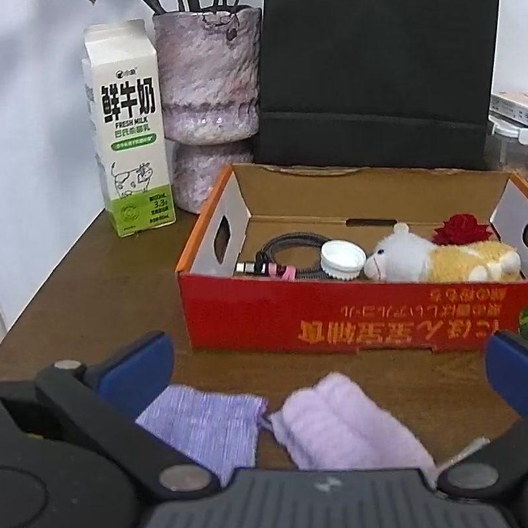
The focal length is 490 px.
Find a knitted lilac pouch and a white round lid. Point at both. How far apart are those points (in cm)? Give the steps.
Knitted lilac pouch: at (214, 430), depth ≈ 28.2 cm
White round lid: at (341, 258), depth ≈ 43.4 cm
Gap across the image ≈ 12.8 cm
Depth gap = 43.4 - 28.2 = 15.2 cm
Straight-line distance = √(gap across the image² + depth gap²) = √(12.8² + 15.2²) = 19.9 cm
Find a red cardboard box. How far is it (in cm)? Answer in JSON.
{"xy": [254, 205], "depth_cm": 54.9}
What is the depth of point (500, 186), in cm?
54.0
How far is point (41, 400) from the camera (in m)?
0.079
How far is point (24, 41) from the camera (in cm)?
57.4
